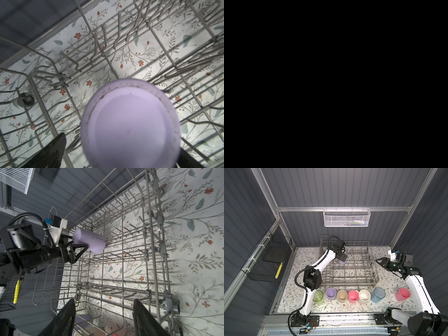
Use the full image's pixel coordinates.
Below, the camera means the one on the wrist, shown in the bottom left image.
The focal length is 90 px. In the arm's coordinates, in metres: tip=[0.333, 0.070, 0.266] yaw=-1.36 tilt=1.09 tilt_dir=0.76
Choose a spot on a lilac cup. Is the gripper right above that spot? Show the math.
Lilac cup: pixel (91, 240)
Going straight down, the gripper lands at: (167, 294)
Error right in the picture ≈ -0.201 m
Error up in the picture ≈ 0.186 m
Picture right, in the arm's axes = (cos(yaw), sin(yaw)) = (cos(-1.36), sin(-1.36)) = (0.209, -0.978)
Picture up, in the arm's axes = (-sin(yaw), cos(yaw)) = (0.978, 0.209)
Move = error right × picture right + error up × picture up = -0.201 × (0.209, -0.978) + 0.186 × (0.978, 0.209) = (0.140, 0.235) m
Goal = tip + move = (0.333, 0.070) + (0.140, 0.235) = (0.473, 0.305) m
Distance to move = √(0.140² + 0.235²) = 0.274 m
Lined up (within 0.02 m)? 0.274 ≥ 0.02, so no
